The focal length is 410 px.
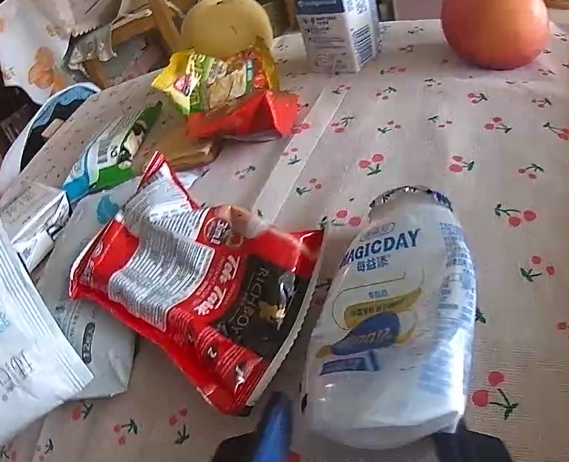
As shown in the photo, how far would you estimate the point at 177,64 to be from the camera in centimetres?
27.8

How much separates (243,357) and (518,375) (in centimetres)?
9.5

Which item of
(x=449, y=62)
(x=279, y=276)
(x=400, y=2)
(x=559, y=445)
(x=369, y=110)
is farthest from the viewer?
(x=400, y=2)

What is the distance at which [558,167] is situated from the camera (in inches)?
6.53

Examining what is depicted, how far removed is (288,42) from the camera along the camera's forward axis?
37.8 cm

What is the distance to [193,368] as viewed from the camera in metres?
0.140

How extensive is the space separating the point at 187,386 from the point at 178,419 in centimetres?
1.4

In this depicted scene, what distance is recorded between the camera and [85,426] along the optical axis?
0.517 ft

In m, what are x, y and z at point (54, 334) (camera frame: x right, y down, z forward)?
(-0.103, 0.039, 0.156)

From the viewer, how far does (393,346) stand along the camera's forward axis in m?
0.096

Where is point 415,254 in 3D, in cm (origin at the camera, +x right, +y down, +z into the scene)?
(3.9, 0.7, 11.7)

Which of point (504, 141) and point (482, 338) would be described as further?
point (504, 141)

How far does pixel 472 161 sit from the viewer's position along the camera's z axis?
186 millimetres

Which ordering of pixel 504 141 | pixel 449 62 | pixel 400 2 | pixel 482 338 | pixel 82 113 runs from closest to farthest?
pixel 482 338, pixel 504 141, pixel 449 62, pixel 82 113, pixel 400 2

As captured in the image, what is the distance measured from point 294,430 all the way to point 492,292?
8.8cm

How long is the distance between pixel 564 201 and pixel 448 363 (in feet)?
0.382

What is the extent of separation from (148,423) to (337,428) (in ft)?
0.304

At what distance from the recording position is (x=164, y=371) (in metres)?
0.162

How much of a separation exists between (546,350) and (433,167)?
0.350 ft

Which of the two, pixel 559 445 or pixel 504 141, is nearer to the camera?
pixel 559 445

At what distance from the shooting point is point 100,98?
0.487 m

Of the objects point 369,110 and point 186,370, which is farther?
point 369,110

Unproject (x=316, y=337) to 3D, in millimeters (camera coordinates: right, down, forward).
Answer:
(9, 31, 115)
